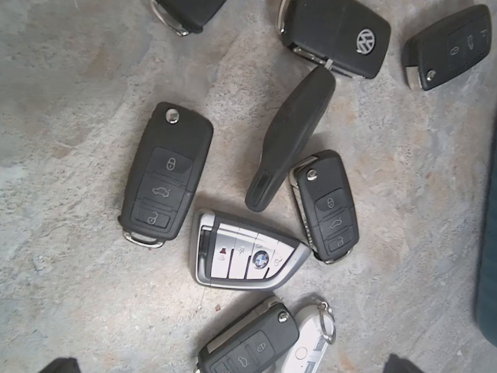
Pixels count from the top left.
If I tell you to grab whichever is farther right in the image, which do you take, the black key at (451, 46) or the silver key fob at (247, 257)? Answer: the black key
Suppose the frame gets spun around a half turn. Would the black key at (451, 46) then be to the left or right of the silver key fob at (247, 257)? Answer: left
